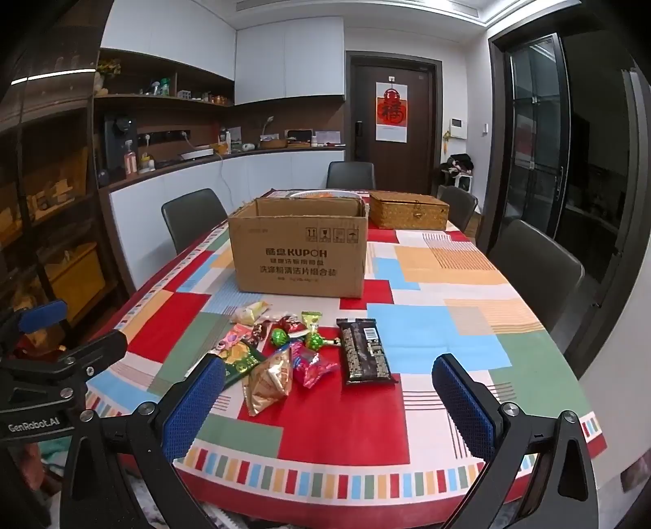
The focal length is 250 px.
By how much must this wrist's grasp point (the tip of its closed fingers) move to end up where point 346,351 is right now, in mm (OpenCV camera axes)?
(21, 55, 187)

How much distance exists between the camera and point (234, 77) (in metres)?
1.64

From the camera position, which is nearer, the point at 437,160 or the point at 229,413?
the point at 229,413

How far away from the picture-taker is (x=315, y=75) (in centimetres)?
163.3

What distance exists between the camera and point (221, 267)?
22.04 inches

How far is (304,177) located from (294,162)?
0.17 m

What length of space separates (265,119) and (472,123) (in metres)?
2.08

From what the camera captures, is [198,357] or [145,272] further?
[145,272]

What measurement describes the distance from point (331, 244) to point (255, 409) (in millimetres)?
265

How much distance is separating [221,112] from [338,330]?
2.71 meters

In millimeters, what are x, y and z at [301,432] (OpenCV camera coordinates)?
(-30, 164, 233)

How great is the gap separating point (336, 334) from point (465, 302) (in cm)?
26.1

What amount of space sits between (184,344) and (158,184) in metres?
1.13

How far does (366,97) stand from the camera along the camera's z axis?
2.09 m

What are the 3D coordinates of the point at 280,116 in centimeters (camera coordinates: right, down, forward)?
(-49.0, -164.4, 209.3)

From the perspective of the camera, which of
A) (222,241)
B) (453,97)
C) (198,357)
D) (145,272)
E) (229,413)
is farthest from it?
(453,97)

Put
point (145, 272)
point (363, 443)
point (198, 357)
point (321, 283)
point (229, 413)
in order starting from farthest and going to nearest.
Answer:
point (145, 272) > point (321, 283) > point (198, 357) > point (229, 413) > point (363, 443)

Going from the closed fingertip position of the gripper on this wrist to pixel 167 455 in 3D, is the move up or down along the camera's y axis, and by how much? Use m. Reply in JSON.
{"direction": "down", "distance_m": 0.017}

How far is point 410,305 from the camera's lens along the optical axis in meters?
0.43

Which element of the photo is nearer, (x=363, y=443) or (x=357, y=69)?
(x=363, y=443)

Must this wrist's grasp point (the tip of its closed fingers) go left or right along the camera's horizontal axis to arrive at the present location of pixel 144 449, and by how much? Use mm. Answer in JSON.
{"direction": "left", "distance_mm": 53}

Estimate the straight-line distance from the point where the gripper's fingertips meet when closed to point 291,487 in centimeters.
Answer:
17.2

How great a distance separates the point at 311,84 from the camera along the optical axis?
1679 mm

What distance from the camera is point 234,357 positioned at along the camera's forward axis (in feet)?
1.01

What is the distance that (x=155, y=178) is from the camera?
98.8 centimetres

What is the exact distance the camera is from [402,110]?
6.953 feet

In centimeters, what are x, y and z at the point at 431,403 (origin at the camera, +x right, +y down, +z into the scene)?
(12.3, 14.7, 25.7)
